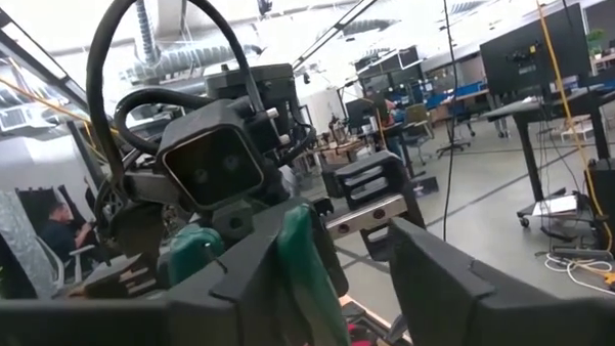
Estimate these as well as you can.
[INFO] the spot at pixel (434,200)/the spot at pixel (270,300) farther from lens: The spot at pixel (434,200)
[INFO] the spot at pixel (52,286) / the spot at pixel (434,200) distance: 4.42 meters
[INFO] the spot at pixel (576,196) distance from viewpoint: 2.51 meters
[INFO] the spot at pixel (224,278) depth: 0.06 meters
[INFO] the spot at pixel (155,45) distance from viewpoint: 4.17 meters
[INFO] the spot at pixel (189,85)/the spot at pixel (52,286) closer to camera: The spot at pixel (52,286)
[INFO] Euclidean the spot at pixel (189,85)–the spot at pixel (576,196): 4.89 meters
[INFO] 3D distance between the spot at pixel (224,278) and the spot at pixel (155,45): 4.81 meters
